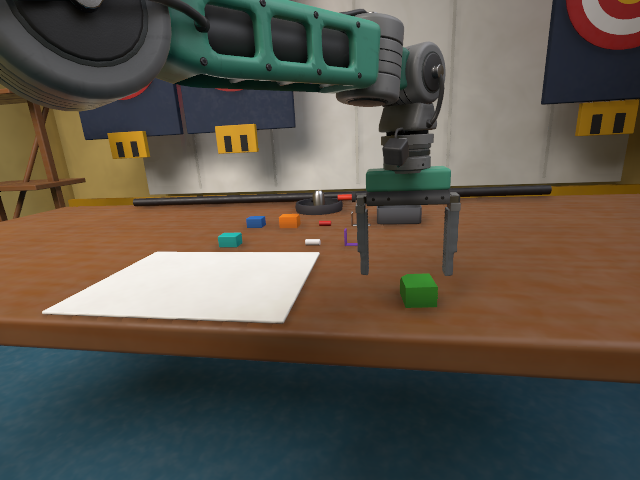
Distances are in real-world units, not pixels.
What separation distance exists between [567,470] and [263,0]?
1479mm

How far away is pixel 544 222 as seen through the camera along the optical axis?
0.987 m

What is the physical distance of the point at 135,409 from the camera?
1.466 metres

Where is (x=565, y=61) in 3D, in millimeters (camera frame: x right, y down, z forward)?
(1627, -1183, 2349)

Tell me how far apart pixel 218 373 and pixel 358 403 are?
0.675m

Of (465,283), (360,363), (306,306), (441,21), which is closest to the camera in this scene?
(360,363)

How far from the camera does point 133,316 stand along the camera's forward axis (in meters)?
0.562

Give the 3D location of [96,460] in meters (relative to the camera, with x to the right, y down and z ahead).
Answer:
(-0.780, 0.769, 1.236)

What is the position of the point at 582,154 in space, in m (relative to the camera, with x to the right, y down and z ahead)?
(2.200, -0.717, 2.970)

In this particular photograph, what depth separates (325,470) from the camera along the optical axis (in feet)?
3.782

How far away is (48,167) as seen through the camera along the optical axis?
249.7 centimetres

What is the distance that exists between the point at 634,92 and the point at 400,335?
291.4cm

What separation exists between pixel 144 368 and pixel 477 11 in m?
3.400

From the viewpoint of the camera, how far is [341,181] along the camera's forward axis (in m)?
3.373

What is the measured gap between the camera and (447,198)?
0.474 metres

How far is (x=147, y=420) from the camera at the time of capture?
140.4cm

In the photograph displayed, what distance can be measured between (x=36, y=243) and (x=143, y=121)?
7.719ft

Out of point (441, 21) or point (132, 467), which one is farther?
point (441, 21)

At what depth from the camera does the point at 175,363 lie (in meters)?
1.760

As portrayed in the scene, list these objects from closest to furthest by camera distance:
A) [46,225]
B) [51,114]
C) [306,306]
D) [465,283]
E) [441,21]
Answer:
[306,306], [465,283], [46,225], [441,21], [51,114]

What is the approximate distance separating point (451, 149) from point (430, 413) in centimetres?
241.2

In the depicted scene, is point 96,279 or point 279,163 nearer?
point 96,279

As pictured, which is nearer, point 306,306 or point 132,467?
point 306,306
